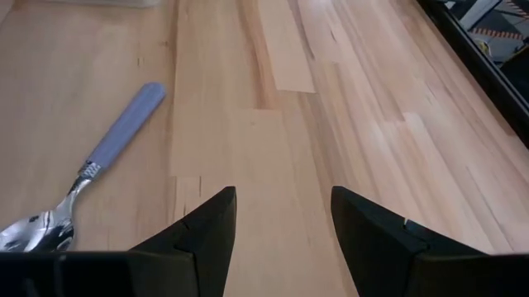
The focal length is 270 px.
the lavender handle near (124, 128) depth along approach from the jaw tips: 9 centimeters
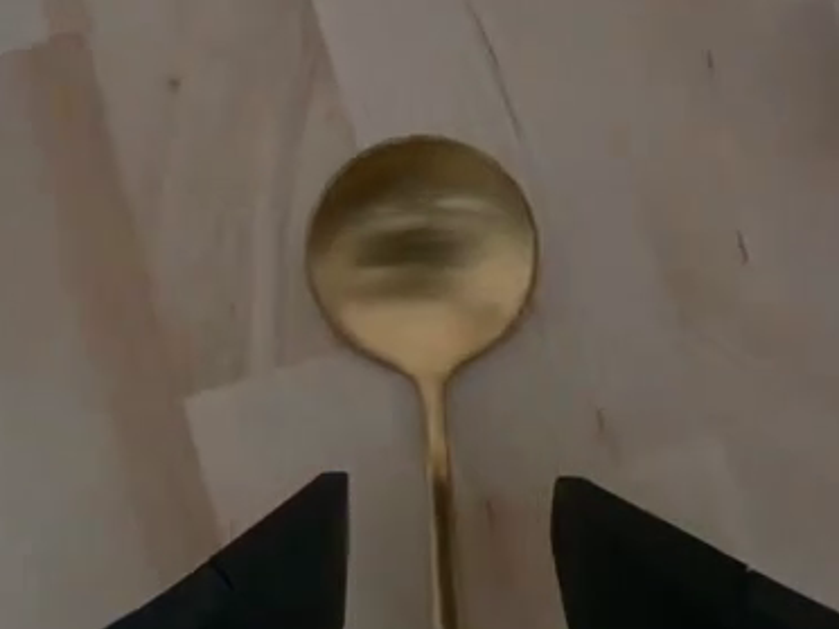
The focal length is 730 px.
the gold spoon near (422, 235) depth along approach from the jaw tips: 4 centimeters
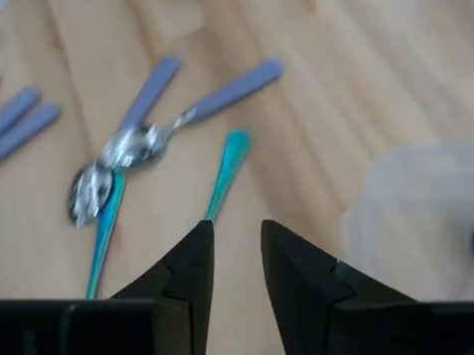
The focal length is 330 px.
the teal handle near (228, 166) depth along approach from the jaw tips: 15 centimeters
